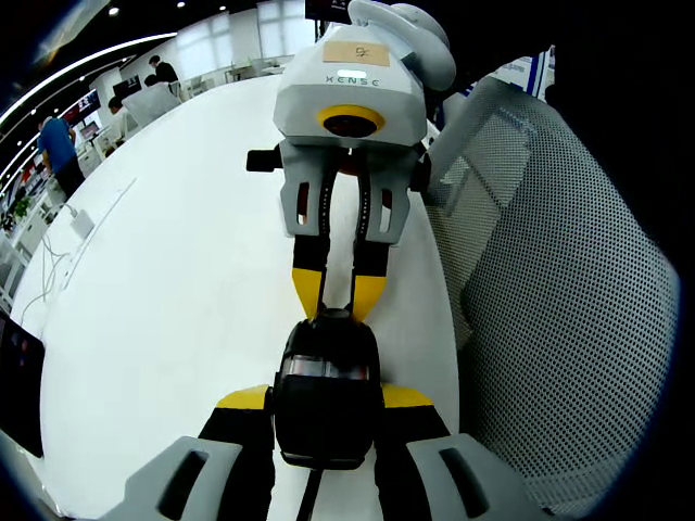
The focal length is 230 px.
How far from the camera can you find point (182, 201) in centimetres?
28.0

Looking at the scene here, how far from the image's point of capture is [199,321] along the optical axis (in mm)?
181

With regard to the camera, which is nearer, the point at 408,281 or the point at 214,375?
the point at 214,375

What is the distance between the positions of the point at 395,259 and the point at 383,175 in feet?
0.33

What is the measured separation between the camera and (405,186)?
0.14m

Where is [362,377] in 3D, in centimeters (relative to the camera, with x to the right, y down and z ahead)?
(1.1, 4.0, 8.4)

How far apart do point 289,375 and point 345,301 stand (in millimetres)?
115

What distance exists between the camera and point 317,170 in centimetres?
13.7

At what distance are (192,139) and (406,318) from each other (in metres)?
0.62

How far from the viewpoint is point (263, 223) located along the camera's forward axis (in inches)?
9.72

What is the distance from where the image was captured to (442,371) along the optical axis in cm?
15.8

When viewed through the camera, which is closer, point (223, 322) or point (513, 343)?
point (513, 343)

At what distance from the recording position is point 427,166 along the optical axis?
0.481ft

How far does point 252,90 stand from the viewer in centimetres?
76.5

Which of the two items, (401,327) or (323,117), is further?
(401,327)

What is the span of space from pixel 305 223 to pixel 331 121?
7.8 cm

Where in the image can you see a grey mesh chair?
(565, 282)

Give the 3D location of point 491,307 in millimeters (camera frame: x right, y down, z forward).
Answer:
(142, 29, 172)
